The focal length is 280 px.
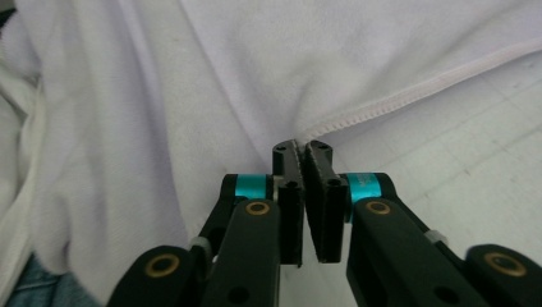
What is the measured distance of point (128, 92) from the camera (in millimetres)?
164

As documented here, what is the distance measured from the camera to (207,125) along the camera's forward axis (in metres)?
0.145

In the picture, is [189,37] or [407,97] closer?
[407,97]

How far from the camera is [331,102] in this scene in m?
0.137

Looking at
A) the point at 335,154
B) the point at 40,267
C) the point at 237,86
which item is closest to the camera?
the point at 335,154

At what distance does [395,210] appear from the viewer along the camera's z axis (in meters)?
0.067

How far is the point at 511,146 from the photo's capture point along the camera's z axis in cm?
12.9

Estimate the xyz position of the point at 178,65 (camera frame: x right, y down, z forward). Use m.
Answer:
(-0.055, -0.052, 0.167)

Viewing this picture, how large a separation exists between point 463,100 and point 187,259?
0.151 metres

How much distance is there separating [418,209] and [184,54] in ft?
0.499

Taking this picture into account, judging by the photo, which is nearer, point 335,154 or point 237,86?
point 335,154

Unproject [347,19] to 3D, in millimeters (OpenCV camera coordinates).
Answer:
(46, -80, 167)

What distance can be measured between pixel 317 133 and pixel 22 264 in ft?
0.726

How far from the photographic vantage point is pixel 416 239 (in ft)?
0.189

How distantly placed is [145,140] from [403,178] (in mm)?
133

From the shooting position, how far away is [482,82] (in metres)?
0.141

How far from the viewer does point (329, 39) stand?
0.536 feet

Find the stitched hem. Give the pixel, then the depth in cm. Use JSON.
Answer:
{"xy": [396, 99], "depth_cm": 12.6}
